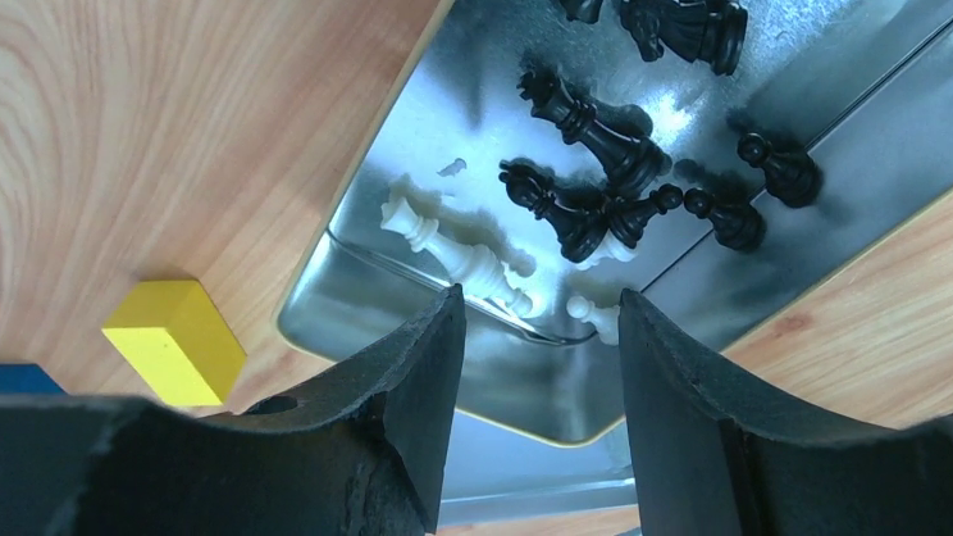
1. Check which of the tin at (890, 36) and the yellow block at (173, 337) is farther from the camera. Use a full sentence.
Between the tin at (890, 36) and the yellow block at (173, 337), the object deeper in the scene is the yellow block.
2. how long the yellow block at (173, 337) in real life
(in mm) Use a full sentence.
At full length, the yellow block at (173, 337) measures close to 57 mm.
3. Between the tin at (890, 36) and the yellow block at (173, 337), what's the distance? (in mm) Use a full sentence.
The segment joining the tin at (890, 36) and the yellow block at (173, 337) has a length of 254 mm.
